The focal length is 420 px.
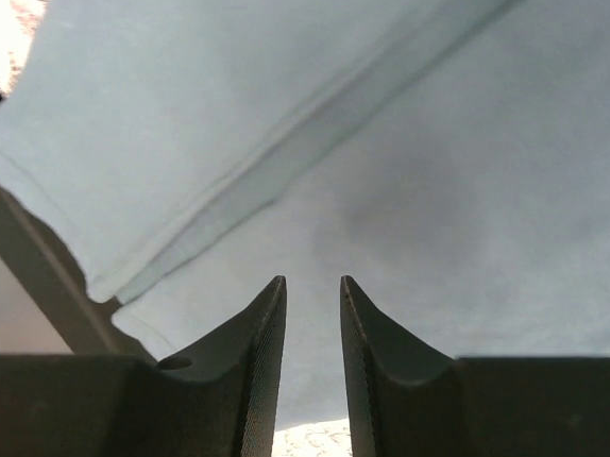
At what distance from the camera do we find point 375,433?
0.061 meters

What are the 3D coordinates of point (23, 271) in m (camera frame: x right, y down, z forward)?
(-0.225, 0.035, 0.337)

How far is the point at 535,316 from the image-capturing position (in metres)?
0.165

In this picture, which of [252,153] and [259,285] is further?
[259,285]

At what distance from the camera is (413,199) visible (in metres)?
0.165

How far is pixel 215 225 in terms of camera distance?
0.722ft

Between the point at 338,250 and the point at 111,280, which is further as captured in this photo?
the point at 111,280

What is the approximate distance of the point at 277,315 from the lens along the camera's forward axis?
0.116 meters

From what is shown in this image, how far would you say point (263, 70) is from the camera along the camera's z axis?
0.551 feet

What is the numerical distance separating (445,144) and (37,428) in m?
0.145

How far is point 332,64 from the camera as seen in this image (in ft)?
0.506

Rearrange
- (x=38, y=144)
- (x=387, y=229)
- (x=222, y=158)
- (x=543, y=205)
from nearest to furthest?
(x=543, y=205) < (x=387, y=229) < (x=222, y=158) < (x=38, y=144)

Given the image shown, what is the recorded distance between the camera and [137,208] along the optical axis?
9.47 inches

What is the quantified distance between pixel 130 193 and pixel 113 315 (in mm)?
117

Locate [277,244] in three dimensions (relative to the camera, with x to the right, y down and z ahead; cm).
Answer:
(-1.3, 0.8, 20.8)

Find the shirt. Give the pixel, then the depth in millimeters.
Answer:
(422, 163), 157 millimeters

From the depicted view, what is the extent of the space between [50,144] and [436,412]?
10.69 inches

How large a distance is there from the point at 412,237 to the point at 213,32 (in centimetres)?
11.7
